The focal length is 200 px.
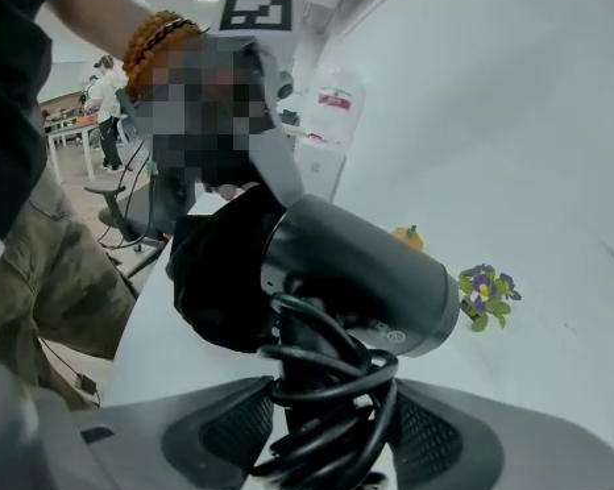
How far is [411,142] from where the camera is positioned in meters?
0.647

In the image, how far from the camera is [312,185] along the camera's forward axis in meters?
1.374

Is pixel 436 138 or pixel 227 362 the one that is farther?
pixel 436 138

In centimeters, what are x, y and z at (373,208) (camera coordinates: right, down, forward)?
(29.1, -16.6, 85.1)

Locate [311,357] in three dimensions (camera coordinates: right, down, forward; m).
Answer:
(0.002, 0.055, 0.086)

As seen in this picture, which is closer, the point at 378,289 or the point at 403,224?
the point at 378,289

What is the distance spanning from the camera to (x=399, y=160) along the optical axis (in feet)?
2.316

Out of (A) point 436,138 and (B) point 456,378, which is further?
(A) point 436,138

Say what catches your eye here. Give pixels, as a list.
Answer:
- coiled cord (326,398)

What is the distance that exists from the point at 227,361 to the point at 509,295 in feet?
1.455

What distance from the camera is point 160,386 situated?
0.519ft

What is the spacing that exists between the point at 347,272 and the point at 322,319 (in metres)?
0.031

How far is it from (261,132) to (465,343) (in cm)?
45.0

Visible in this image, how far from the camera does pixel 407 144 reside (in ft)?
2.192

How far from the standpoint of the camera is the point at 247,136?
0.421ft

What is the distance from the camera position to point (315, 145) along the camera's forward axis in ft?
4.041

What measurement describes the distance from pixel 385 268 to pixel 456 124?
62.9cm

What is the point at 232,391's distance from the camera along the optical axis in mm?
74
